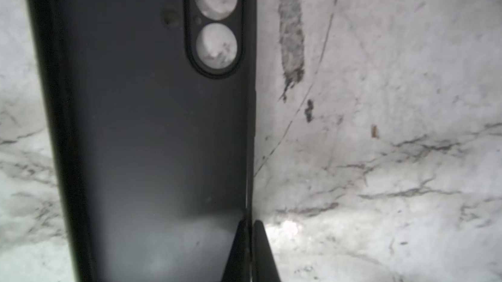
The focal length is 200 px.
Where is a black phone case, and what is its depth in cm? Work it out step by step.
Location: (151, 117)
Opposite edges: (49, 124), (254, 124)
Size in pixels = 254 - 49 = 205 px
Actual size ≈ 9.3 cm
Distance from the camera = focal length × actual size / size in pixels = 200 × 9.3 / 205 = 9.1 cm
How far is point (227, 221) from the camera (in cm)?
10.0
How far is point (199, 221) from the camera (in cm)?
10.1
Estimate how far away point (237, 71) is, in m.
0.084
